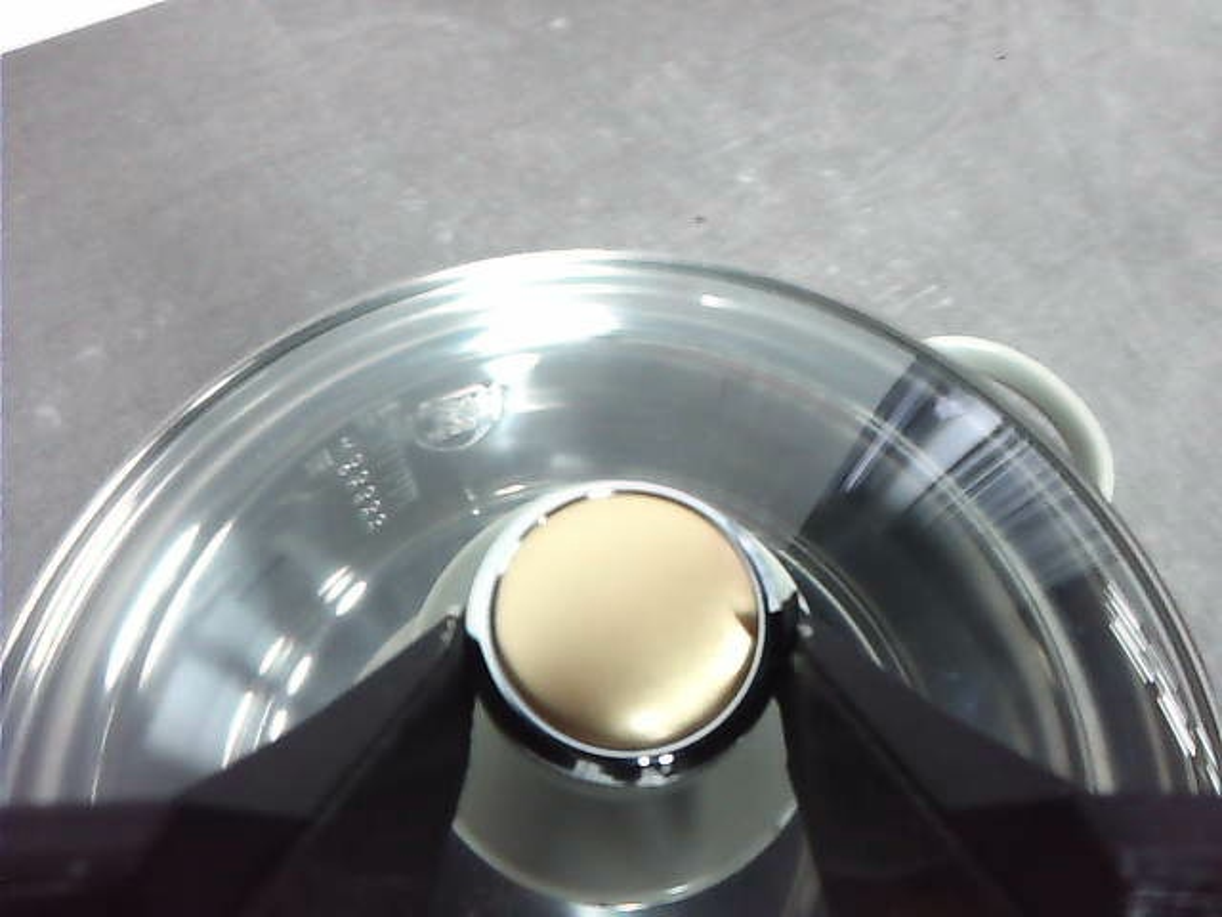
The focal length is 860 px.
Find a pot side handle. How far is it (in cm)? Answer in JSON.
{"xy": [1012, 373], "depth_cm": 24.9}
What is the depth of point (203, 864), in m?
0.06
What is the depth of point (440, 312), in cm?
22.4
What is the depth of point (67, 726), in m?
0.17
